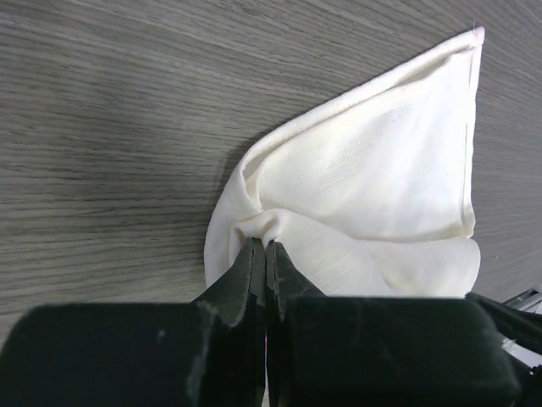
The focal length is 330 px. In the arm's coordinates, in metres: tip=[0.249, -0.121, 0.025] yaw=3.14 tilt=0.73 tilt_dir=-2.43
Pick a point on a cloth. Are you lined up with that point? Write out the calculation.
Cloth: pixel (360, 184)
Spot straight below the gripper: (249, 234)
Gap right in the picture ≈ 0.073 m
Gap up in the picture ≈ 0.010 m
Picture right, in the arm's axes = (cos(yaw), sin(yaw)) = (cos(3.14), sin(3.14)) = (-1.000, 0.002)
Picture up, in the arm's axes = (-sin(yaw), cos(yaw)) = (-0.002, -1.000)
Move = gap right × picture right + gap up × picture up = 0.073 × (-1.000, 0.002) + 0.010 × (-0.002, -1.000) = (-0.073, -0.010) m
Target = tip + move = (0.249, -0.121) + (-0.073, -0.010) = (0.176, -0.131) m
Distance to move = √((-0.073)² + (-0.010)²) = 0.074 m
Lined up (within 0.02 m)? 0.074 ≥ 0.02, so no
